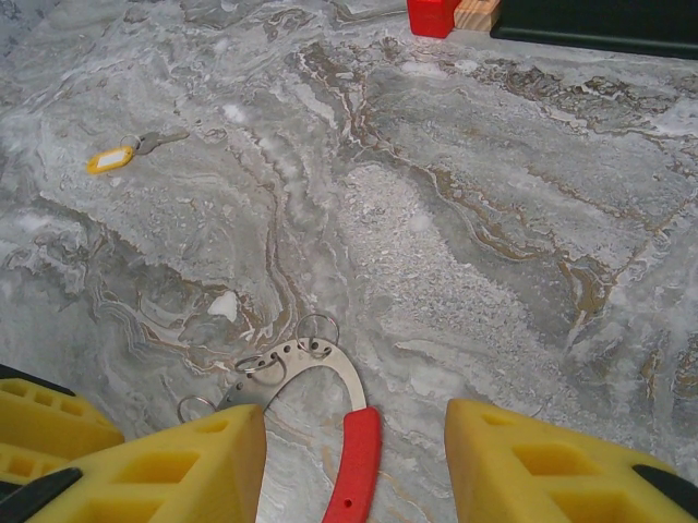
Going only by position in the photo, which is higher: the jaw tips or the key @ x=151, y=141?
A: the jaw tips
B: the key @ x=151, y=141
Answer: B: the key @ x=151, y=141
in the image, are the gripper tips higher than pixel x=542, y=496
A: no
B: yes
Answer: B: yes
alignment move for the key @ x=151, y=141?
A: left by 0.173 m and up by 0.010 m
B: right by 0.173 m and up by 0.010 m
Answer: A: left by 0.173 m and up by 0.010 m
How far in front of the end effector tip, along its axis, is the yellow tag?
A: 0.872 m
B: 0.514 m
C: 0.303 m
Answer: C: 0.303 m
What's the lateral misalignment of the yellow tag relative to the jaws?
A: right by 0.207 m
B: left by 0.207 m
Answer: B: left by 0.207 m
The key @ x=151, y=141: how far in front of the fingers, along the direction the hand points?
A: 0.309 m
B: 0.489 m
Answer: A: 0.309 m
